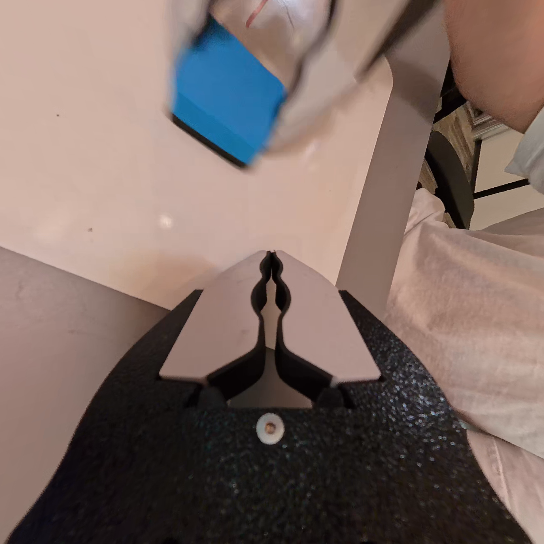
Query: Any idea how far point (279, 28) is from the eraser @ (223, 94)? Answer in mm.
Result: Around 106mm
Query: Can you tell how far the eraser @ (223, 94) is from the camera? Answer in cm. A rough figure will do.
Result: Around 11cm
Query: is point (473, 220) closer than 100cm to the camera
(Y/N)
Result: N
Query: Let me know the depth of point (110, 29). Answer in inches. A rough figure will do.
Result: Around 4in
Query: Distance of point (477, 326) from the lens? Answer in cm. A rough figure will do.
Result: Around 25cm
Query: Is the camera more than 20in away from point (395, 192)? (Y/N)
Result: N
